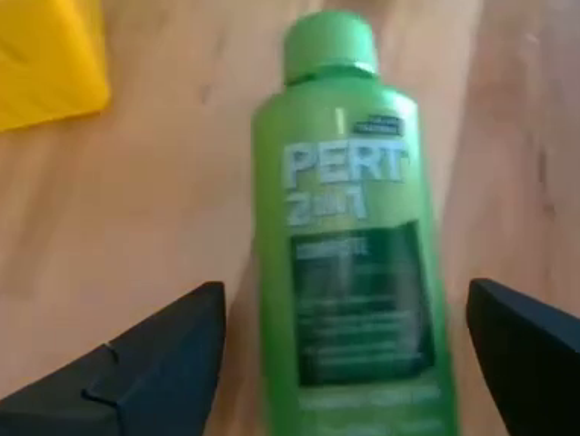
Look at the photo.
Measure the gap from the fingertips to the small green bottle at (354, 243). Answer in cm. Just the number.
2.5

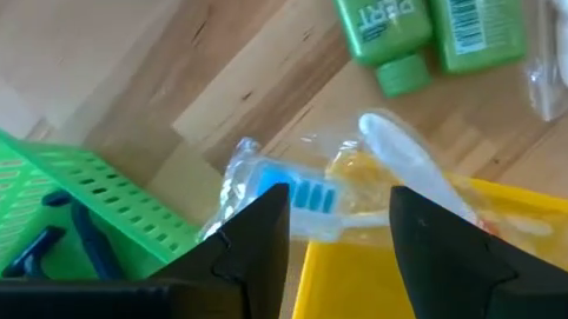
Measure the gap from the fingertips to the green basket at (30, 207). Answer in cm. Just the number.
18.0

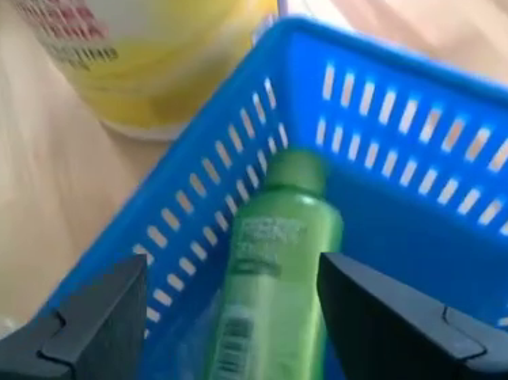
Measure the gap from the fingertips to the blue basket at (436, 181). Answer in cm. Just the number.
7.3

